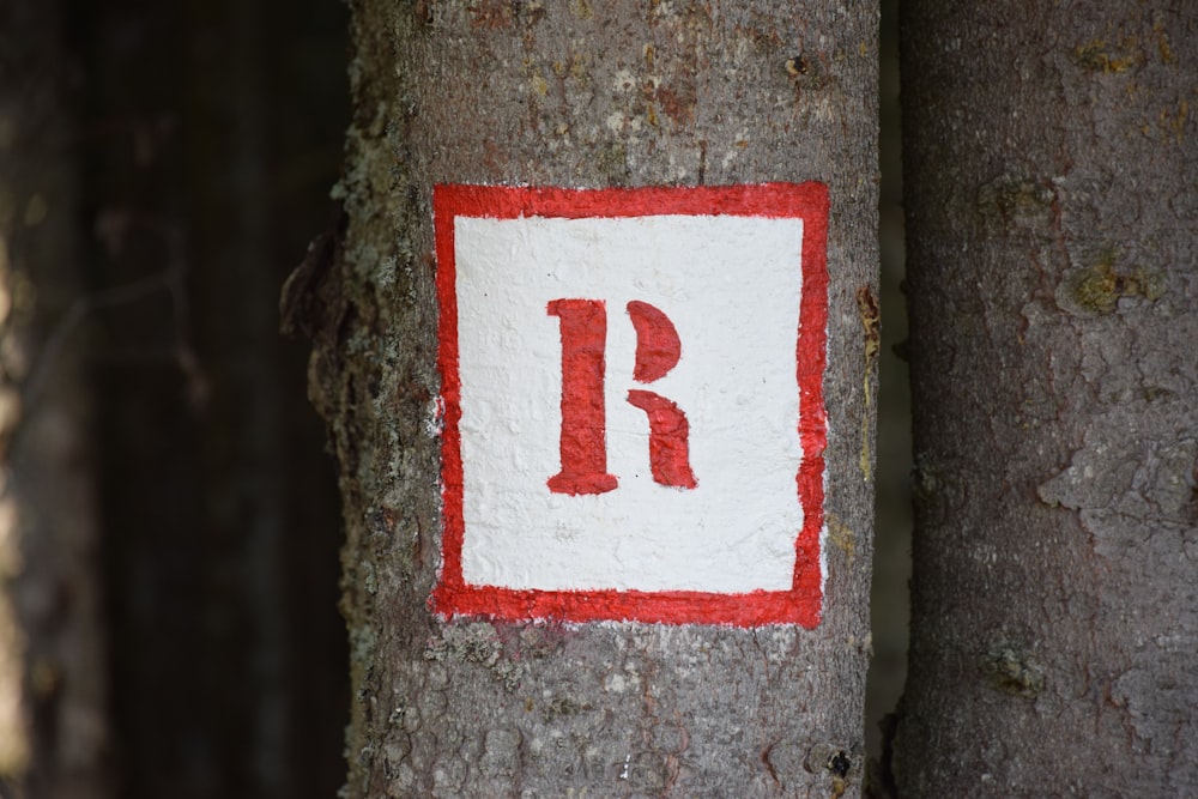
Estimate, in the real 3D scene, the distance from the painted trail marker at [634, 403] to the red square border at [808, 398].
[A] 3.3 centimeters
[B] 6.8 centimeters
[B]
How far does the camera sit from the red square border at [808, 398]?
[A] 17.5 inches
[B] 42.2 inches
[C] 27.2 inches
[C]
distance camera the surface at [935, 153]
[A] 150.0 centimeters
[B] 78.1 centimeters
[B]
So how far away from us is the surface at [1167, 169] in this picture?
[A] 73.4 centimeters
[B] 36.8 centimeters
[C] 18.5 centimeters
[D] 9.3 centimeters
[A]
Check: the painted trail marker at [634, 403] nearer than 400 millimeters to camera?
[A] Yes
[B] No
[B]
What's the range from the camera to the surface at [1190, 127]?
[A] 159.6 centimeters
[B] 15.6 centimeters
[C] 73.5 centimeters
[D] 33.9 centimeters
[C]
